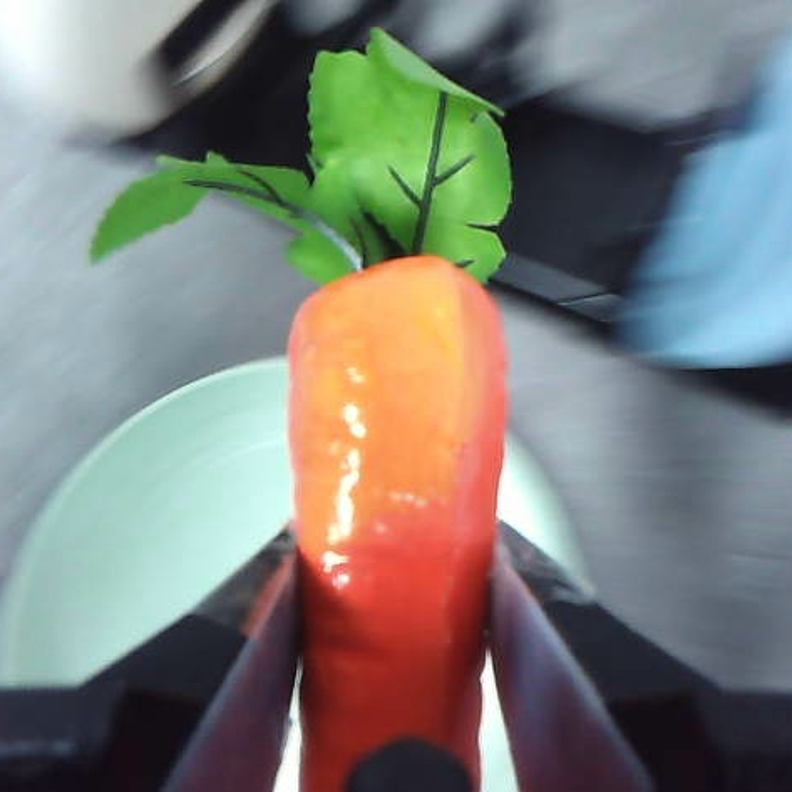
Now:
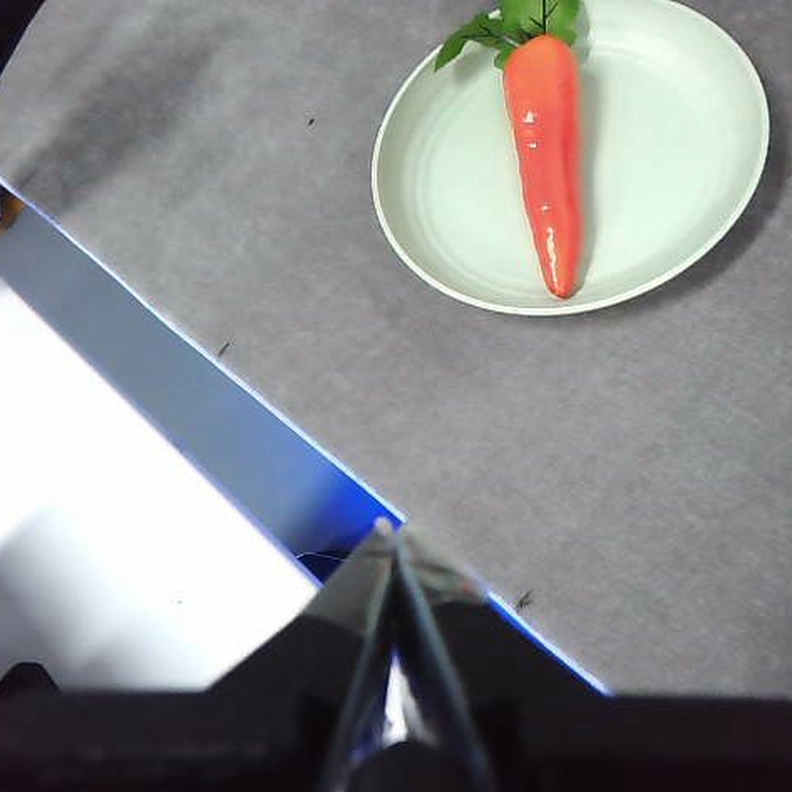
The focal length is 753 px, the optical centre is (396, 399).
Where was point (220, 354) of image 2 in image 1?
out of view
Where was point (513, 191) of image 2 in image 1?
hidden
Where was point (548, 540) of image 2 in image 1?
out of view
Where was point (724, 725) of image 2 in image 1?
on the gripper
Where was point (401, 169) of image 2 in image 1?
[54, 623]
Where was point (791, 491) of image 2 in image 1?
out of view
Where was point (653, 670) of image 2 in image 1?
out of view
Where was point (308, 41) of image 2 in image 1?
out of view
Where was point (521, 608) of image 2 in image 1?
out of view
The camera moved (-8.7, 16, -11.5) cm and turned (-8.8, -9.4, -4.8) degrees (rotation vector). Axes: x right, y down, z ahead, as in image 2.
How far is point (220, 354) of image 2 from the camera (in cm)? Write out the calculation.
In image 1: out of view, so can't triangulate
Depth by eye ~ 42.9 cm
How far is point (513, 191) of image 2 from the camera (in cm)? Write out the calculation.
In image 1: hidden, so can't triangulate
Depth by eye ~ 40.9 cm
